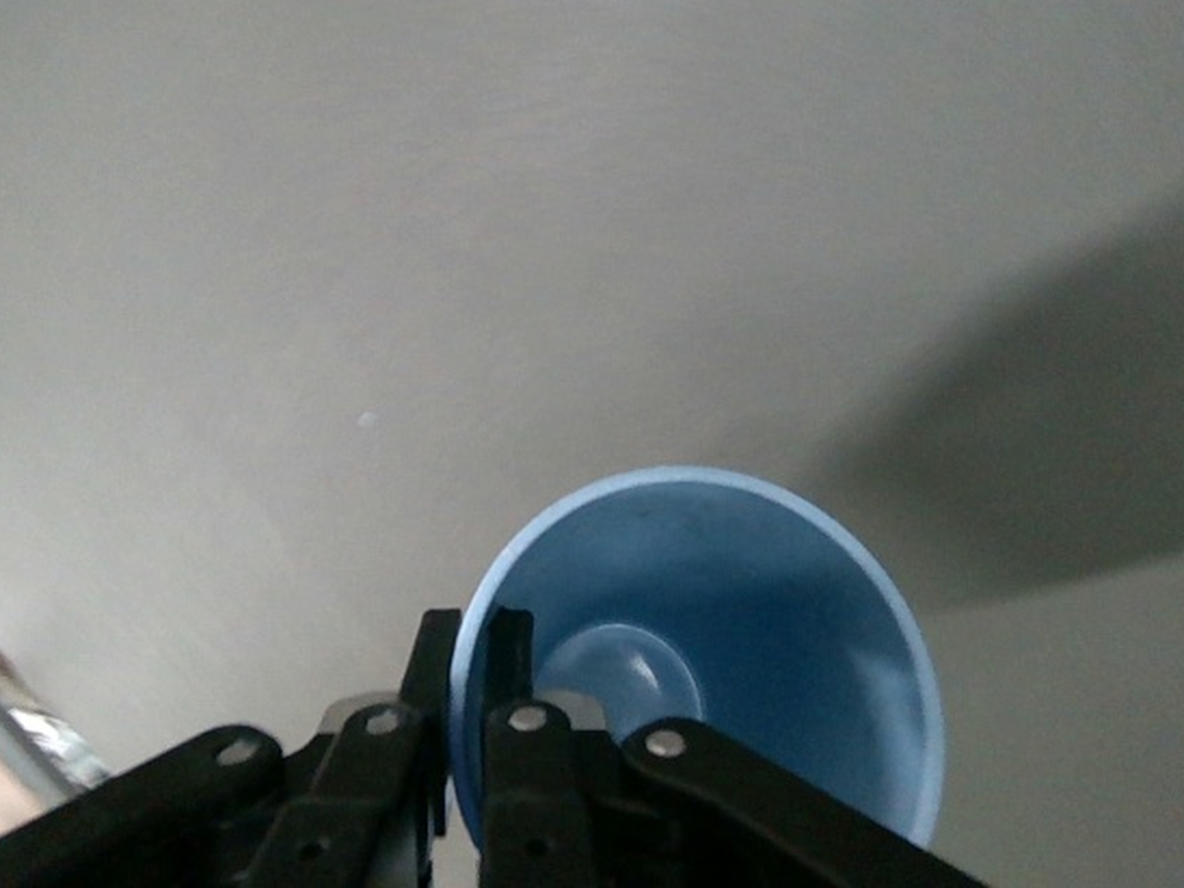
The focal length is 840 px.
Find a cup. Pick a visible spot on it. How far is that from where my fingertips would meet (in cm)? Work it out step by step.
Where the fingertips would meet: pixel (479, 695), depth ≈ 16.4 cm
Cup: pixel (696, 683), depth ≈ 21.1 cm
Ahead = object depth - fingertip depth = 21.1 - 16.4 = 4.7 cm
Right of the fingertips ≈ 5.2 cm
Down from the fingertips ≈ 1.5 cm
Total distance = sqrt(ahead^2 + right^2 + down^2) = sqrt(4.7^2 + 5.2^2 + 1.5^2) = 7.2 cm
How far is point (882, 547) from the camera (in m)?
0.265
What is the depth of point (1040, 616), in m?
0.247
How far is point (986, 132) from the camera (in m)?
0.196
